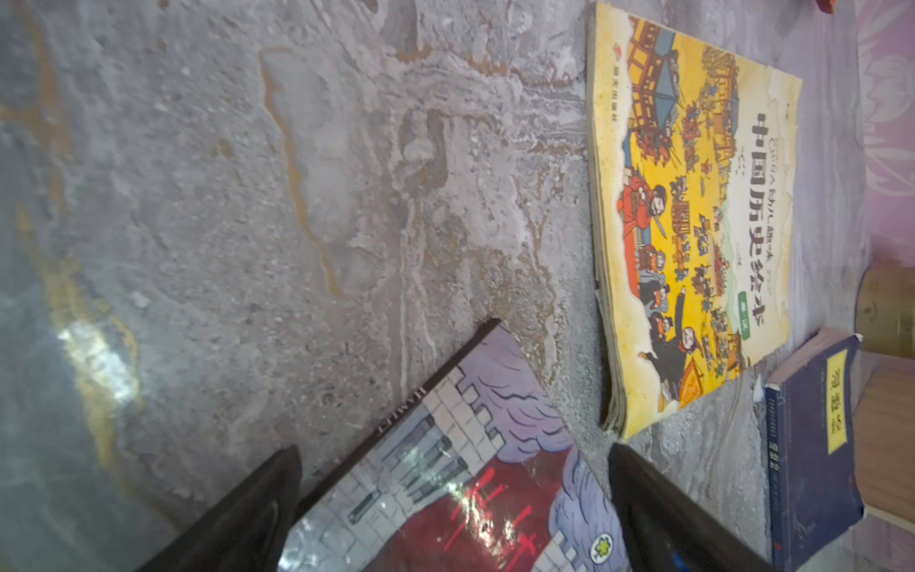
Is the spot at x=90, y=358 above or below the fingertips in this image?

above

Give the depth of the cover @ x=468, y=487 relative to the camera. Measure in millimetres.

125

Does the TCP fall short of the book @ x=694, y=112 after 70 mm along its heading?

yes

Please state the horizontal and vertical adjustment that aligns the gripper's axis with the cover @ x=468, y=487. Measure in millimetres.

6 right, then 35 down

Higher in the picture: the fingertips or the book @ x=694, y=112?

the book @ x=694, y=112

